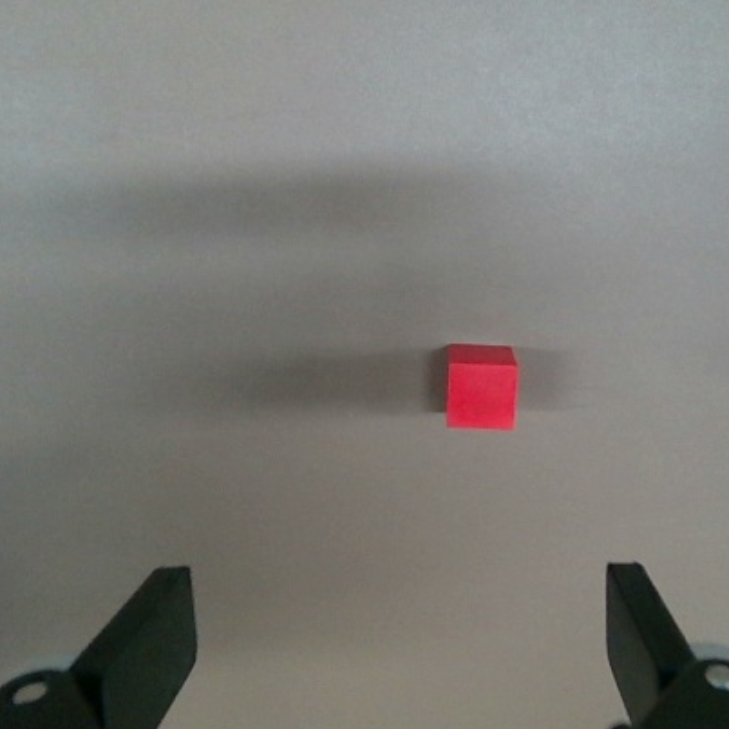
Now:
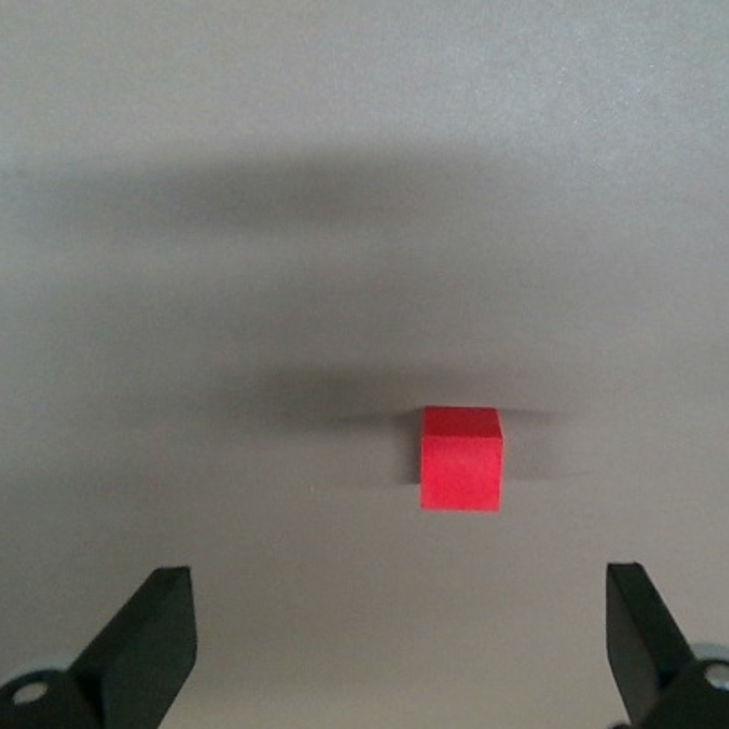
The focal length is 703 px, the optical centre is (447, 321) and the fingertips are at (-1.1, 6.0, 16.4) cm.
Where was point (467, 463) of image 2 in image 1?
[486, 388]
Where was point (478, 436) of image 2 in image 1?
[497, 365]
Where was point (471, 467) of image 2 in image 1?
[490, 391]
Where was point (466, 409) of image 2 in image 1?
[486, 346]
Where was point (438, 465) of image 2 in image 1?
[461, 389]
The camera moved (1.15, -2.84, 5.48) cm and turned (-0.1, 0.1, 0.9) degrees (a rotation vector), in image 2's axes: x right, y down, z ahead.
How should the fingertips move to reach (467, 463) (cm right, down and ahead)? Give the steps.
In image 1: (486, 388)
Lens distortion: small
Corrected for the turn = (486, 388) rotated by (0.1, -0.1, -0.9) degrees = (486, 386)
Parallax in y = 386 - 463 = -77 px
Pixels from centre = 386 - 321 = 65 px
Depth = (focal length × move down - pixels from centre × move ahead) / parallax = (703 × (-2.84) - 65 × 5.48) / (-77) = (-1996.52 - 356.2) / (-77) = -2352.72 / (-77) = 30.6 cm
Right of the camera = (x - centre x) × depth / focal length = (467 - 447) × 30.6 / 703 = 0.9 cm
Down from the camera = (y - centre y) × depth / focal length = (463 - 321) × 30.6 / 703 = 6.2 cm
From the fingertips = (right, down, depth) - fingertips = (0.9, 6.2, 30.6) - (-1.1, 6.0, 16.4) = (2.0, 0.2, 14.2) cm
Would closing now pinch that exact spot? no
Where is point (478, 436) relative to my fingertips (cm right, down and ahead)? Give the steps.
In image 1: (497, 365)
Lens distortion: small
Corrected for the turn = (497, 365) rotated by (0.1, -0.1, -0.9) degrees = (496, 363)
Parallax in y = 363 - 436 = -73 px
Pixels from centre = 363 - 321 = 42 px
Depth = (focal length × move down - pixels from centre × move ahead) / parallax = (703 × (-2.84) - 42 × 5.48) / (-73) = (-1996.52 - 230.16) / (-73) = -2226.68 / (-73) = 30.5 cm
Right of the camera = (x - centre x) × depth / focal length = (478 - 447) × 30.5 / 703 = 1.3 cm
Down from the camera = (y - centre y) × depth / focal length = (436 - 321) × 30.5 / 703 = 5.0 cm
From the fingertips = (right, down, depth) - fingertips = (1.3, 5.0, 30.5) - (-1.1, 6.0, 16.4) = (2.4, -1.0, 14.1) cm
Would closing now pinch that exact spot? no
